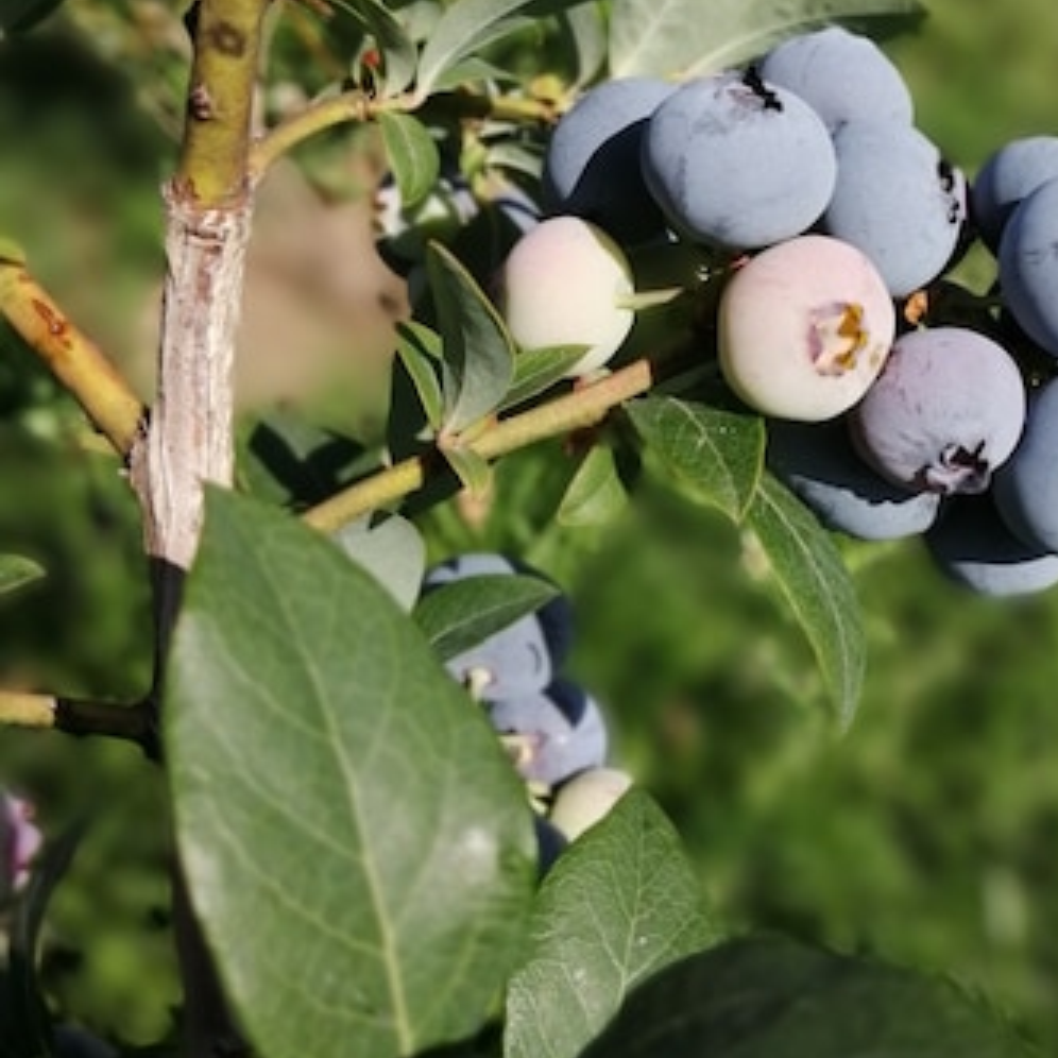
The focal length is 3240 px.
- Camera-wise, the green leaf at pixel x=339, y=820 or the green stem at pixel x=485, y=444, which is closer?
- the green leaf
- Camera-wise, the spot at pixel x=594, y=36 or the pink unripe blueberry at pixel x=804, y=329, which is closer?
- the pink unripe blueberry at pixel x=804, y=329
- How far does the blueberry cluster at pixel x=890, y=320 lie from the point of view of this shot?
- about 25.0 cm
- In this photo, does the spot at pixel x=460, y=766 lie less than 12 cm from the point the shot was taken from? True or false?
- false
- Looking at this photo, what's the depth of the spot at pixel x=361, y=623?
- about 21.9 cm
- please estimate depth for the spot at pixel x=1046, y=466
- about 25.1 cm
